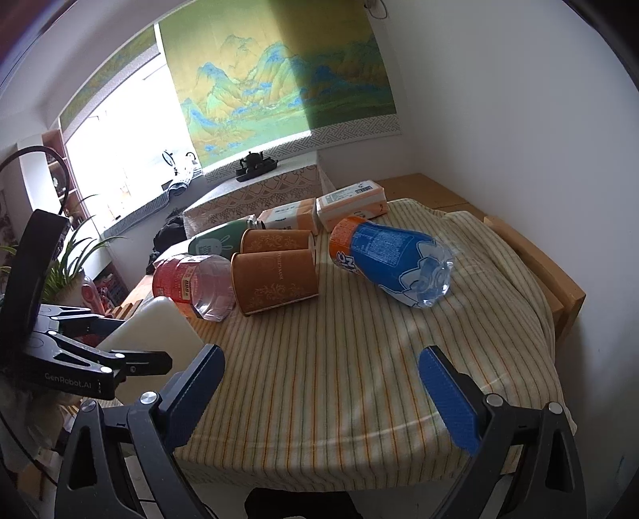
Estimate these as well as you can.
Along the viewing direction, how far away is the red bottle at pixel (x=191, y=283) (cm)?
24.1 cm

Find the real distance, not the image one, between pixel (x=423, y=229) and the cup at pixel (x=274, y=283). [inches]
8.8 in

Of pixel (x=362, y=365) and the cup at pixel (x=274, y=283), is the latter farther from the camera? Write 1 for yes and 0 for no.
1

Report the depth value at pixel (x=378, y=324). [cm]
22.2 cm

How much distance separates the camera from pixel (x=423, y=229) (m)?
0.326 m

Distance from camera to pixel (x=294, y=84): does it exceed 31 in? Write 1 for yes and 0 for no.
1

